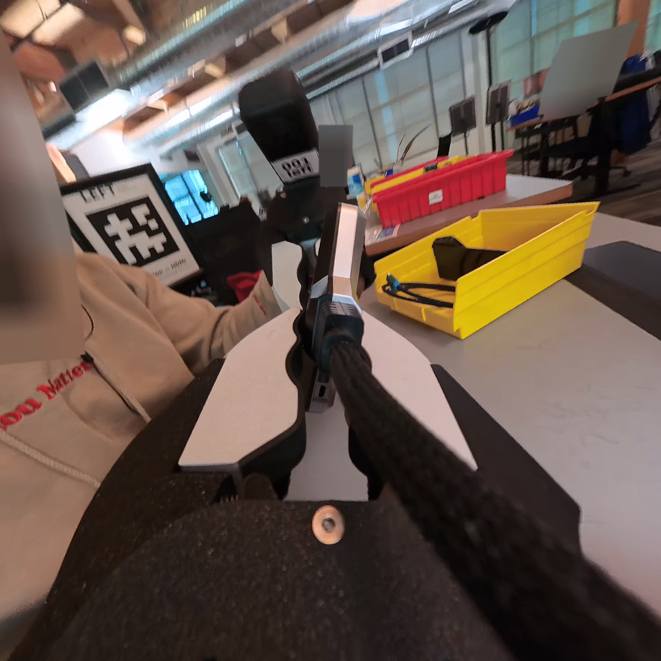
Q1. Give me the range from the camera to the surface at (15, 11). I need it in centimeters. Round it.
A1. ~260 cm

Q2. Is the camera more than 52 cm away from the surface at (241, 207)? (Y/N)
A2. Y

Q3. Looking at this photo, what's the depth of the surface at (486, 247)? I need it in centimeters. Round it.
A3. ~61 cm

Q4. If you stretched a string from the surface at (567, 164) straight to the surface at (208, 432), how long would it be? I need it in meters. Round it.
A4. ~5.03 m

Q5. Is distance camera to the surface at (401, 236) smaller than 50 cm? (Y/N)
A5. N

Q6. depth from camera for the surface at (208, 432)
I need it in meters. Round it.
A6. ~0.07 m

